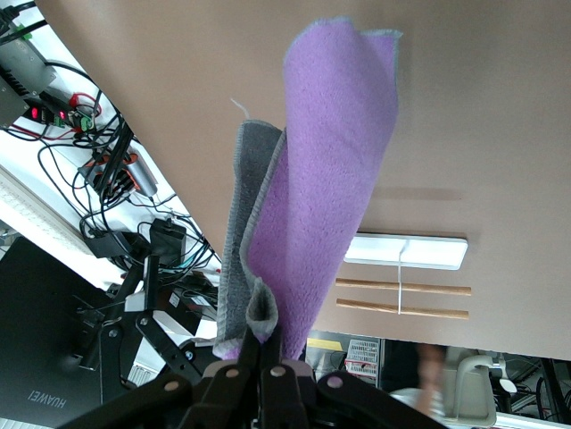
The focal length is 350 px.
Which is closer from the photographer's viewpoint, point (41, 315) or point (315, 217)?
point (315, 217)

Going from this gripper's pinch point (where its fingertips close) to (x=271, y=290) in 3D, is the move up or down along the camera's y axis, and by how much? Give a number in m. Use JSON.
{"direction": "up", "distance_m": 0.025}

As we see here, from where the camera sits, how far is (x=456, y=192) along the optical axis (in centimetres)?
55.1

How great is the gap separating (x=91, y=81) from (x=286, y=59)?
1.567ft

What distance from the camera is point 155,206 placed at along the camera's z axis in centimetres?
77.6

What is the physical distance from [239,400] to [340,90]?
14.6cm

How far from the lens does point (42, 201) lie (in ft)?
2.83

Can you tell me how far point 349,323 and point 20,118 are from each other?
98.2 centimetres

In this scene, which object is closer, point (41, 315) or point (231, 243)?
point (231, 243)

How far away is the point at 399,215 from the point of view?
62.3cm

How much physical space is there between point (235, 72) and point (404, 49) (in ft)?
0.70

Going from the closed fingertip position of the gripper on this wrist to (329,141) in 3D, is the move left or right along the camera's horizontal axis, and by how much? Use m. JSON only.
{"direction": "right", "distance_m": 0.032}

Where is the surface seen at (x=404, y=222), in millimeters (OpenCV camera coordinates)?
(216, 13, 636)

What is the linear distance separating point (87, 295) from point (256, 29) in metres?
0.87

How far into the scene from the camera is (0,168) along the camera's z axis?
775mm

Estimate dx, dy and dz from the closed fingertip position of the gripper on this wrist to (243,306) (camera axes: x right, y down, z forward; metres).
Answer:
(-0.011, -0.015, 0.006)

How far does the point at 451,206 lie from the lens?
0.58 m

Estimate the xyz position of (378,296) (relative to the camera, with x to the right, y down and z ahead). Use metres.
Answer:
(0.224, 0.198, 0.849)

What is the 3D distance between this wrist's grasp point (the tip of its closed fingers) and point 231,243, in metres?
0.05

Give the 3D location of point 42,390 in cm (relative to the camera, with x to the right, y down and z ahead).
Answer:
(-59.5, 42.2, 83.0)

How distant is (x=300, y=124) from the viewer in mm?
179

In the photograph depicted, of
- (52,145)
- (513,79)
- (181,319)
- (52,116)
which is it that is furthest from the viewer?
(181,319)

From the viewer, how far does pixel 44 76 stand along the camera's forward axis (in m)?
0.53

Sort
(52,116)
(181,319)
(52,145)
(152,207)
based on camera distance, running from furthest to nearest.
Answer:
1. (181,319)
2. (152,207)
3. (52,145)
4. (52,116)

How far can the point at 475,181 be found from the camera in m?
0.53

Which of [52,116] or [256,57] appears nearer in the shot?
[256,57]

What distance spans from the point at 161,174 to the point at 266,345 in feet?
2.04
